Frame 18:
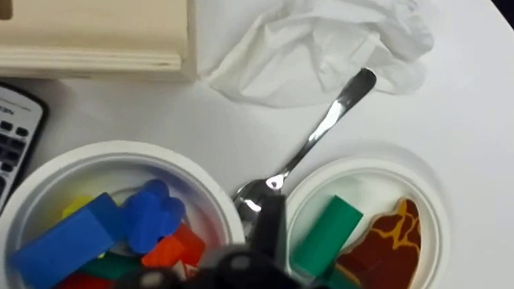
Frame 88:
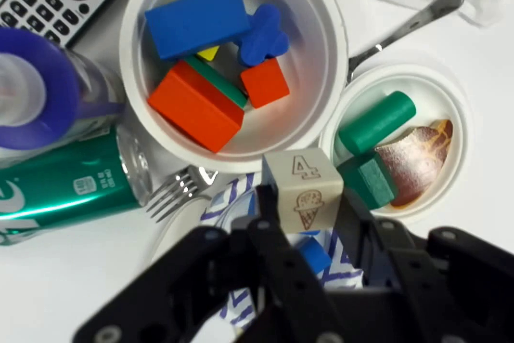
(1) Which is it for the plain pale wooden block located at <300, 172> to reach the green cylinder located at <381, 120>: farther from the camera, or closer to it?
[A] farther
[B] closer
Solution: A
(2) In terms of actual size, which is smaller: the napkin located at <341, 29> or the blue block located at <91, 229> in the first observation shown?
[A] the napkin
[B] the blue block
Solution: B
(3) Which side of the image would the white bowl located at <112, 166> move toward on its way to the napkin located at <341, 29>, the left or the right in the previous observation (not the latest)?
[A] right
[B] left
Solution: A
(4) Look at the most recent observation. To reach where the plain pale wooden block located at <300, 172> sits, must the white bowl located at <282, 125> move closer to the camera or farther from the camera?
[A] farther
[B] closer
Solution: B
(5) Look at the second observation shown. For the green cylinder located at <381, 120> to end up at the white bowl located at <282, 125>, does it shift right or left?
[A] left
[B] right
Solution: A
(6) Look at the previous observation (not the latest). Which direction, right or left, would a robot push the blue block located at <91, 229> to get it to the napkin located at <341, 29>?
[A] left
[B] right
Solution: B
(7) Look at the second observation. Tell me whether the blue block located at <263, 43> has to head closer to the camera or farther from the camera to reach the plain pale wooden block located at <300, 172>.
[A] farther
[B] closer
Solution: B
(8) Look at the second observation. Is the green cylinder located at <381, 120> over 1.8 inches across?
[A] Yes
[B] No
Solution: B
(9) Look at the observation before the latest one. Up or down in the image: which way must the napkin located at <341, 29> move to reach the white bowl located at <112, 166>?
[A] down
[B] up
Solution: A
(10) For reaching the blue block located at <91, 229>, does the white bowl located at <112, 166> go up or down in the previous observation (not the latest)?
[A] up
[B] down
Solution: B
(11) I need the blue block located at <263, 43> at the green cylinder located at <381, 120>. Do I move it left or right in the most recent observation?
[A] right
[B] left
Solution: A
